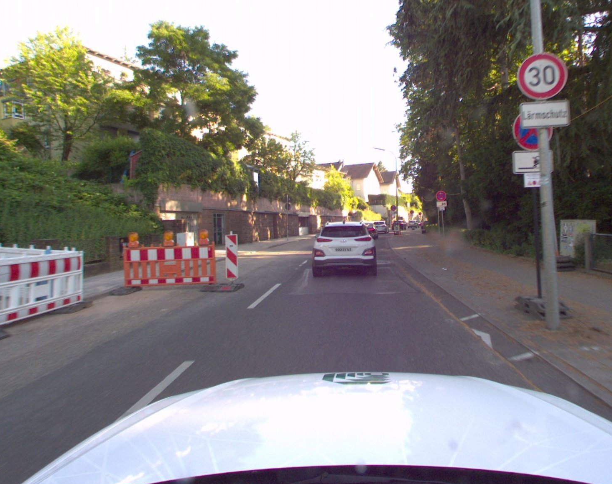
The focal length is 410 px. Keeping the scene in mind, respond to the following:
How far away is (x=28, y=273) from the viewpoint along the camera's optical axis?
7.12 metres

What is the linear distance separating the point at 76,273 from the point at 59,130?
28575 mm

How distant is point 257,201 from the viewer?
1352 inches

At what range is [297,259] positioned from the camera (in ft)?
55.6

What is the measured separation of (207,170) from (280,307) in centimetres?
1916

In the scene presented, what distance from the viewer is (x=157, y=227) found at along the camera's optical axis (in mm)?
20337

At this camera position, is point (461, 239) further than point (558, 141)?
Yes

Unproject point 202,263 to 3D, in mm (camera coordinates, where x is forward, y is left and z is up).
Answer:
(15836, 3780, -770)

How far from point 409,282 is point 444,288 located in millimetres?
1642

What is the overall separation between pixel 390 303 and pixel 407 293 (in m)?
0.99

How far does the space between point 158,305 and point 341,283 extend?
4.05m

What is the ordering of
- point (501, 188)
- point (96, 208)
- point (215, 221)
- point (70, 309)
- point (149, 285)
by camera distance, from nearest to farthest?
1. point (70, 309)
2. point (149, 285)
3. point (501, 188)
4. point (96, 208)
5. point (215, 221)

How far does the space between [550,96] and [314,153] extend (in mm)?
47106

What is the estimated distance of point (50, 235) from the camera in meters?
13.4

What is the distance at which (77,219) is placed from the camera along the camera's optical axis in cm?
1458

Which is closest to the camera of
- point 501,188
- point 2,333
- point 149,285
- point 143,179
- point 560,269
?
point 2,333

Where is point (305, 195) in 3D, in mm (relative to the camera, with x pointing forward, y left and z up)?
(49132, -179, 5554)

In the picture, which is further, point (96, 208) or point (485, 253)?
point (96, 208)

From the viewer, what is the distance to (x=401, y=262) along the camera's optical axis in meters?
14.4

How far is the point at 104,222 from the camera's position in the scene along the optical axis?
1574cm

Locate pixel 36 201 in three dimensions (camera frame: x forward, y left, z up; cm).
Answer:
(1558, 948, 146)

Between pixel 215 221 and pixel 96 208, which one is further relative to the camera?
pixel 215 221

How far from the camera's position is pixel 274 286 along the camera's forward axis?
32.5ft
